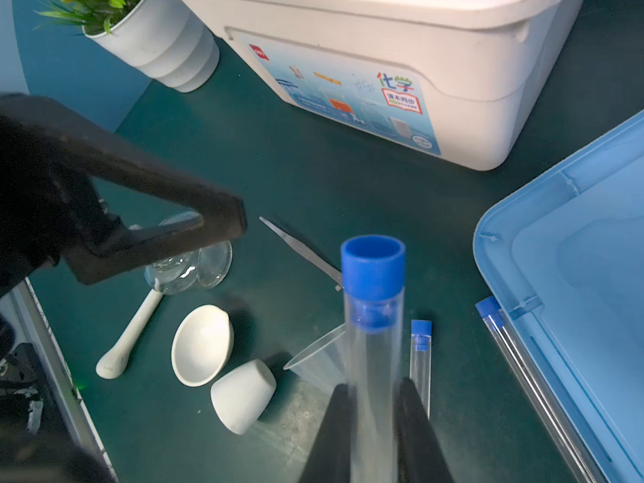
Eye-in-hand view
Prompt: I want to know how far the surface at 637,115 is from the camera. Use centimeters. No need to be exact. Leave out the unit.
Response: 18

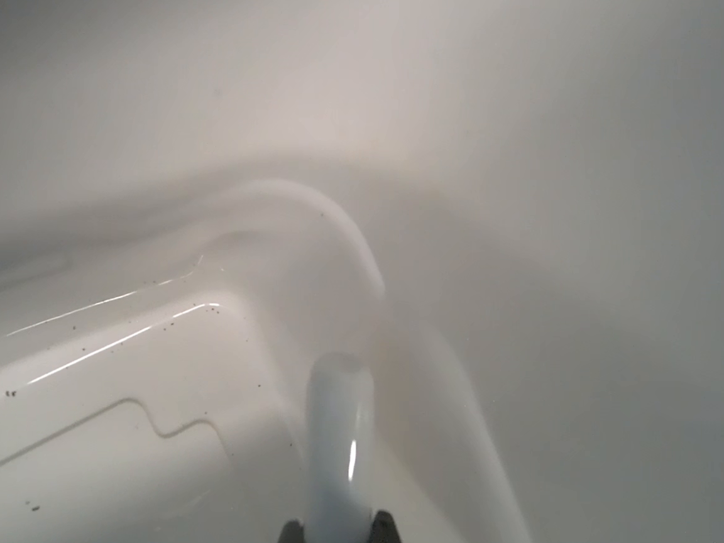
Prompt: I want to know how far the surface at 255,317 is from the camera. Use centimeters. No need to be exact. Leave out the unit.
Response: 17

